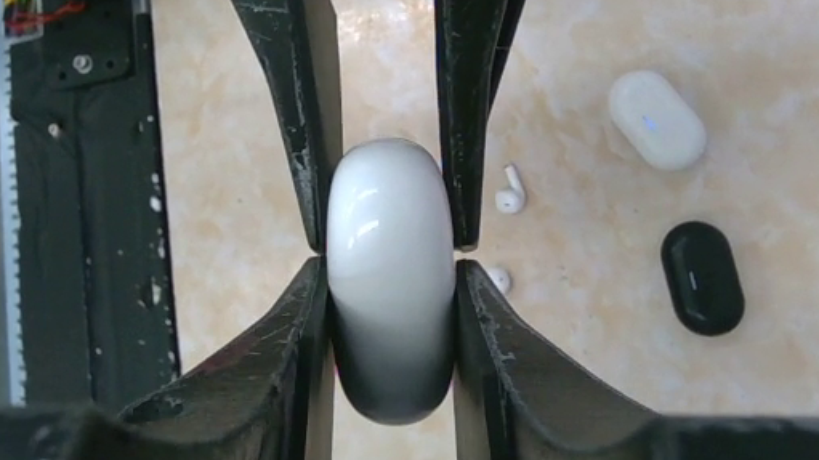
In the pointing direction, the distance still to close between the jaws and the black oval case at column 699, row 258 is fourteen centimetres.
In the pointing direction, the distance still to close between the jaws and the white earbud at column 510, row 199 is nineteen centimetres.
The side of the gripper that the white earbud at column 510, row 199 is on is the right.
